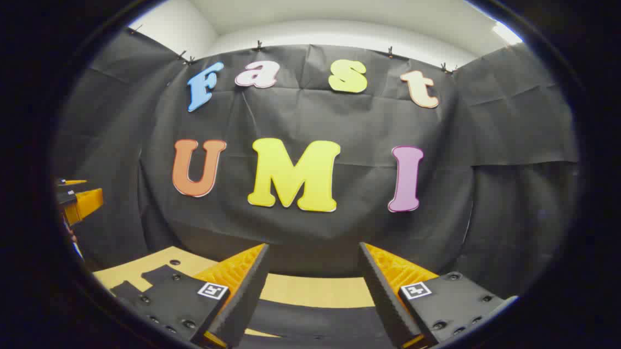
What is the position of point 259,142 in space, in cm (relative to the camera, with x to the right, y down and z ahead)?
(-16.6, -11.9, 55.3)

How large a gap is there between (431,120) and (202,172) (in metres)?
0.874

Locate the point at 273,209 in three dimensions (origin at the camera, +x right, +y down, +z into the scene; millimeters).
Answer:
(-118, 129, 547)

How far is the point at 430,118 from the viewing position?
1.665 ft

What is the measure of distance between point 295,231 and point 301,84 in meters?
0.577

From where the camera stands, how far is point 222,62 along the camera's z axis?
58.7cm

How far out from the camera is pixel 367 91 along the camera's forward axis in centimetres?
53.4

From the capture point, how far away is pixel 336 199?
532mm

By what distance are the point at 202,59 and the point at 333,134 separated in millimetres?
848

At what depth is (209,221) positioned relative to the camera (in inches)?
22.17

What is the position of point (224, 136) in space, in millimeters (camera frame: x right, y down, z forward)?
(-310, -156, 570)

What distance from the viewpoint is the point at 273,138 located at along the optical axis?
0.551 metres

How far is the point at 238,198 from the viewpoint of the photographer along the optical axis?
557 millimetres

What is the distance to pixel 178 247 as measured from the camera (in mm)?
570

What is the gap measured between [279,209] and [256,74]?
1.896 ft

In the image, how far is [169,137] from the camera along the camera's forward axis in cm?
58.8

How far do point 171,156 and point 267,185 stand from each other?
1.581 feet

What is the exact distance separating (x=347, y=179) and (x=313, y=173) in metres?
0.105
